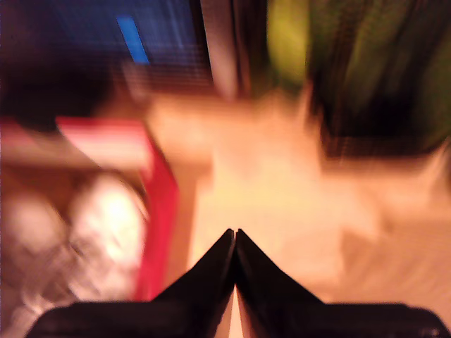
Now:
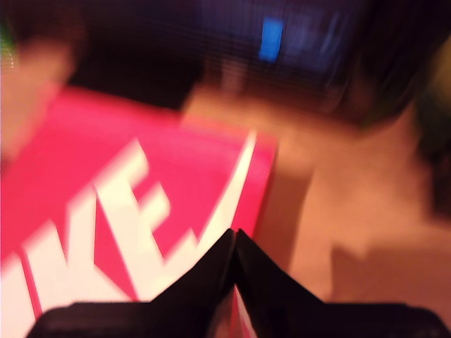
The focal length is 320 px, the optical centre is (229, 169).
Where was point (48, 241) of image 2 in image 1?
out of view
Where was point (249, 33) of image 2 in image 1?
[113, 33]
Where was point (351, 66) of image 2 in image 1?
[207, 47]
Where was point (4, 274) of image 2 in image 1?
out of view
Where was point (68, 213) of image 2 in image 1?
out of view
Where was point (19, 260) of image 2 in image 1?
out of view
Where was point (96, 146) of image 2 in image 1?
out of view
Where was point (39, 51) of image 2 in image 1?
out of view
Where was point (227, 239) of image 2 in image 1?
on the gripper
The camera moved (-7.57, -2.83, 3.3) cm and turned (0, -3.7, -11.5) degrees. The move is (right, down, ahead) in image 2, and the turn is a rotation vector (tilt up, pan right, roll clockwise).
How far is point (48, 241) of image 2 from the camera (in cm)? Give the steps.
Match in image 1: out of view, so can't triangulate
Estimated depth ≈ 24.3 cm
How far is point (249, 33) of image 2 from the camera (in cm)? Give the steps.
Match in image 1: (113, 33)
Lens distortion: small
Corrected for the turn = (113, 33) rotated by (0, 3.7, 11.5) degrees = (164, 17)
Shift in x = 164 - 249 = -85 px
Pixels from centre = 164 - 229 = -65 px
Depth = (focal length * move right - pixels from centre * move ahead) / shift = (320 * (-7.57) - (-65) * 3.3) / (-85) = (-2422.4 - (-214.5)) / (-85) = -2207.9 / (-85) = 26.0 cm
